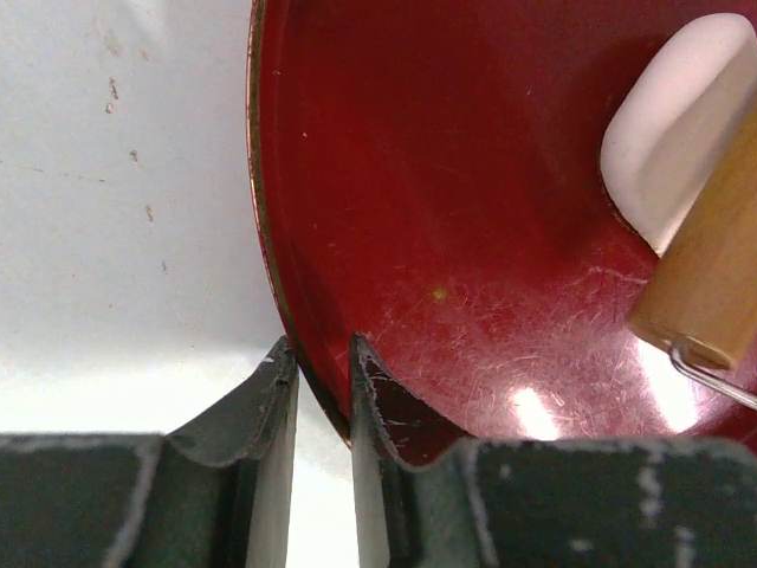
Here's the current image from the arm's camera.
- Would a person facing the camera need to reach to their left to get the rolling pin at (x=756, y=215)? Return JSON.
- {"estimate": "yes"}
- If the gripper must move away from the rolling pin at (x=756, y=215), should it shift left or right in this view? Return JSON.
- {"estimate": "left"}
